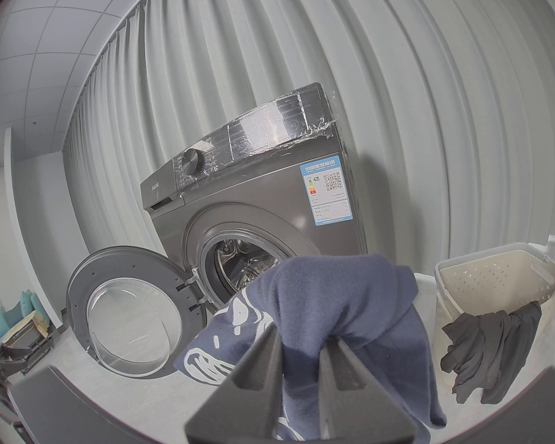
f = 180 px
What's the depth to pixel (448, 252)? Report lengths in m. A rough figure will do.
The range from the camera to pixel (448, 252) is 0.68 m.

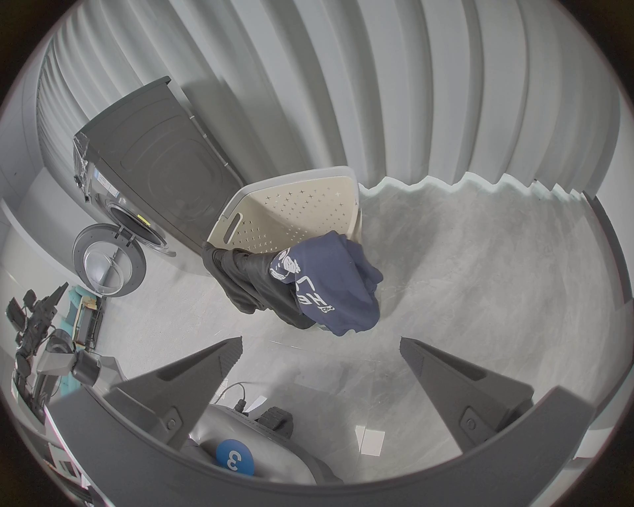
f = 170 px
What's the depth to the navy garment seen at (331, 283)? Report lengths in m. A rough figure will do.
The range from the camera to the navy garment seen at (331, 283) is 0.28 m.

